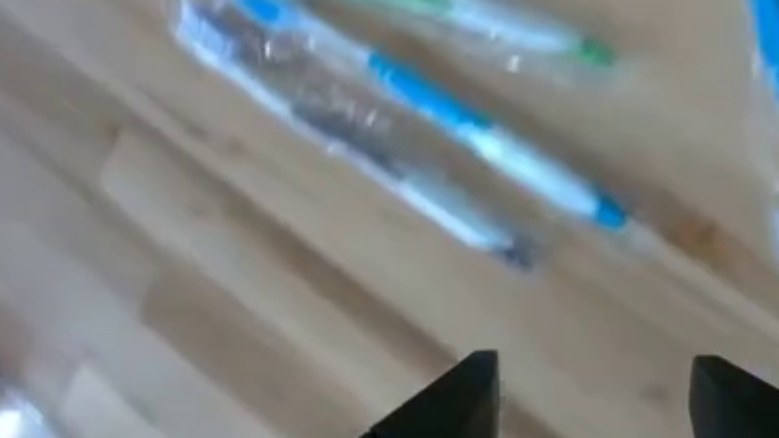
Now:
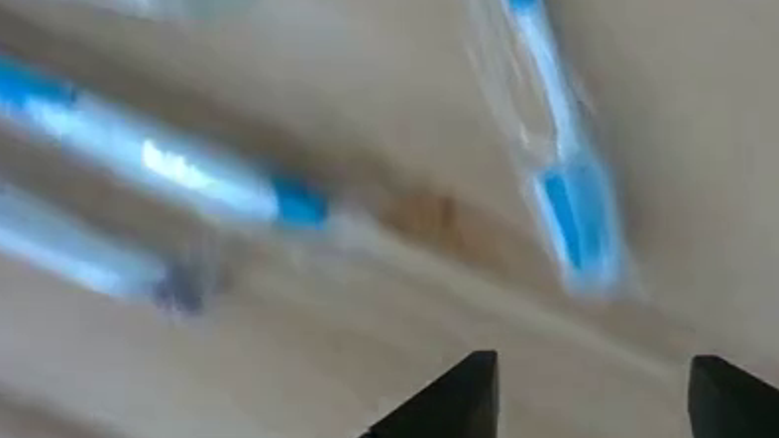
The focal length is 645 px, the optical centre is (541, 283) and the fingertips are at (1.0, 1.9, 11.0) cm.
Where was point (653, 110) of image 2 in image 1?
out of view
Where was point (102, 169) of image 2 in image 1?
[491, 170]
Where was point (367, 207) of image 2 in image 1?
[654, 222]
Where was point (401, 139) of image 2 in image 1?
[686, 180]
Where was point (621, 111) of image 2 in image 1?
out of view
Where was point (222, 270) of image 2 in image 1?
[549, 246]
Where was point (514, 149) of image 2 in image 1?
[768, 193]
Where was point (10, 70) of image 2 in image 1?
[457, 104]
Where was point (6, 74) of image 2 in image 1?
[455, 106]
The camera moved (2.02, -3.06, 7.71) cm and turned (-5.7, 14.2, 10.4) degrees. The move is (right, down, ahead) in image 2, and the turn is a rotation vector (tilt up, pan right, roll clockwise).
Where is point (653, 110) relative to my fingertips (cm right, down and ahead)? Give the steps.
In image 1: out of view, so can't triangulate
Depth: about 16.0 cm
Right of the camera = (x - centre x) * depth / focal length = (653 - 541) * 16.0 / 645 = 2.8 cm
Down from the camera = (y - centre y) * depth / focal length = (110 - 283) * 16.0 / 645 = -4.3 cm
Offset = (right, down, depth) - fingertips = (2.8, -4.3, 16.0) - (1.0, 1.9, 11.0) = (1.8, -6.2, 5.0) cm
Would the fingertips close on that exact spot? no
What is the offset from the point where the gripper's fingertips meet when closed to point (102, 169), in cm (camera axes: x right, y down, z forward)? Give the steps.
In image 1: (491, 170)
Lens distortion: small
Without the rotation = (491, 170) rotated by (5.7, -14.2, -10.4) degrees = (293, 121)
Disparity in x = 293 - 102 = 191 px
Pixels from centre = 293 - 541 = -248 px
Depth = (focal length * move right - pixels from centre * move ahead) / disparity = (645 * 2.02 - (-248) * 7.71) / 191 = (1302.9 - (-1912.08)) / 191 = 3214.98 / 191 = 16.8 cm
Right of the camera: about -11.6 cm
Down from the camera: about -3.0 cm
Offset = (right, down, depth) - fingertips = (-11.6, -3.0, 16.8) - (1.0, 1.9, 11.0) = (-12.6, -4.9, 5.8) cm
Would the fingertips close on that exact spot? no
